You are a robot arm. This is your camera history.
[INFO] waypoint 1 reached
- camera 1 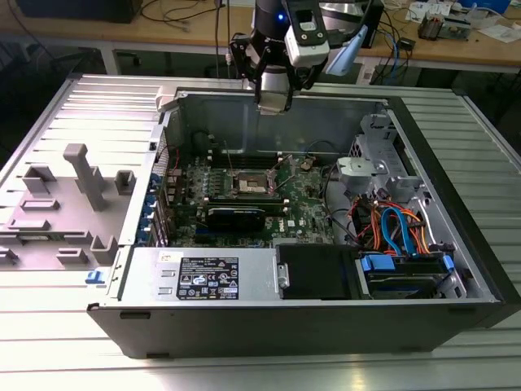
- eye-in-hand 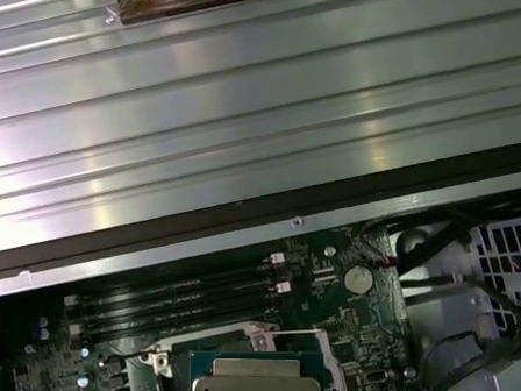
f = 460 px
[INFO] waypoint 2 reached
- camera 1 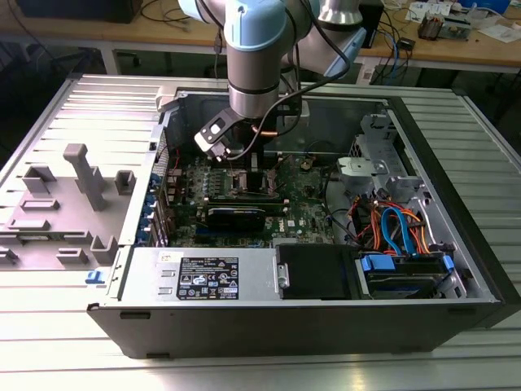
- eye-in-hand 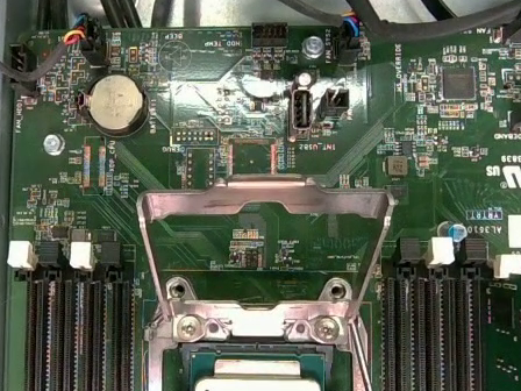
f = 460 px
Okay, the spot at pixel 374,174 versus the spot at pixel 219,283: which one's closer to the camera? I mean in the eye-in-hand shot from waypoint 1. The spot at pixel 374,174.
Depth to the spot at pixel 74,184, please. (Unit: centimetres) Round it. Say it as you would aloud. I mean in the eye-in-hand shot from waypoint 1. Thirty-seven centimetres.
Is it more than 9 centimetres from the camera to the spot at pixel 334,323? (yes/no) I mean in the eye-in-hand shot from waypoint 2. Yes.
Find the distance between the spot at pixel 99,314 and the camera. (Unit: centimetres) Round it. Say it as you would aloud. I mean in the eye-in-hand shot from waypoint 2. Fifteen centimetres.
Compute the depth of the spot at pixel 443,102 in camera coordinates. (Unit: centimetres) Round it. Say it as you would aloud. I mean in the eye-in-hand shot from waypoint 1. Thirty-nine centimetres.
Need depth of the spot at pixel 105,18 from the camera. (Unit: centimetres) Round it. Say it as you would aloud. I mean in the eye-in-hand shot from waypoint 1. Thirty-nine centimetres.
